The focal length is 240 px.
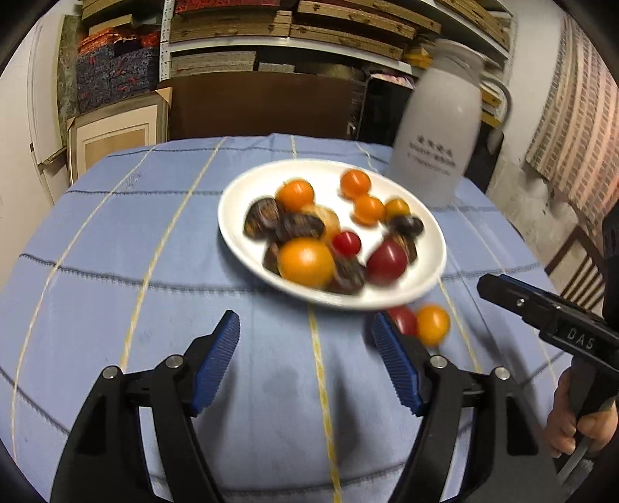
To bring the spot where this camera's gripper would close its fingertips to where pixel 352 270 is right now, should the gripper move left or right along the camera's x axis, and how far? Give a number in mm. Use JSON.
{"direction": "right", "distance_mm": 39}

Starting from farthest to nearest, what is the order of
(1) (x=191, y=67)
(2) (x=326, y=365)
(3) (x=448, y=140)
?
1. (1) (x=191, y=67)
2. (3) (x=448, y=140)
3. (2) (x=326, y=365)

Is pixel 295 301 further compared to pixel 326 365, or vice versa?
pixel 295 301

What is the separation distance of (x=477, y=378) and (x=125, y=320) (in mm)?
244

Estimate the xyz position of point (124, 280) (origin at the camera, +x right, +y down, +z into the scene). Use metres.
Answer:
(-0.182, 0.026, 0.187)

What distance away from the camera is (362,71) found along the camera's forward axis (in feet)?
2.972

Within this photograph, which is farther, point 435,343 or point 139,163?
point 139,163

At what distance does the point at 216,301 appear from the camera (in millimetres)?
192

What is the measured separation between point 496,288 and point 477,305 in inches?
4.94

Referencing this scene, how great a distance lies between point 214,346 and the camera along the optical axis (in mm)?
84

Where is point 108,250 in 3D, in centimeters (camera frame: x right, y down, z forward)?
(-23.1, -0.5, 20.7)

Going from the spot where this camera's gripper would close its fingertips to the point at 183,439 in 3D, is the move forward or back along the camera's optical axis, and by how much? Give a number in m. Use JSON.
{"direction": "back", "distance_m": 0.089}

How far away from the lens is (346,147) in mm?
502

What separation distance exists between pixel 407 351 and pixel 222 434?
0.130m

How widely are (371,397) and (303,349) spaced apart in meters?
0.065

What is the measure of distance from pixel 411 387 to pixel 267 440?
0.112 metres

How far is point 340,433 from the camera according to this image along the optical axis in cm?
12.8

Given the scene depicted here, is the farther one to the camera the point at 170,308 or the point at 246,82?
the point at 246,82

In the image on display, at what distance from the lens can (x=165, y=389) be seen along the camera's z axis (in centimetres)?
5.8

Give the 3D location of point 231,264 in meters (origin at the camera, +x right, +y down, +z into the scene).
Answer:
(-0.072, 0.010, 0.223)

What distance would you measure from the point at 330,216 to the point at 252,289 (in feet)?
0.341

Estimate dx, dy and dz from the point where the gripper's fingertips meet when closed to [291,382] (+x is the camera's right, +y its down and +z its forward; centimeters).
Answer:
(-1.0, 5.6, 2.2)

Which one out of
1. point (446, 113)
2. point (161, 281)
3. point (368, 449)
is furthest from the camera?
point (446, 113)

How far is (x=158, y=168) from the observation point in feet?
1.154

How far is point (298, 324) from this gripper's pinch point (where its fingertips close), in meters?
0.062

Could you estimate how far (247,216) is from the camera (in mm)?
229

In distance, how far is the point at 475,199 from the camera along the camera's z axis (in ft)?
1.397
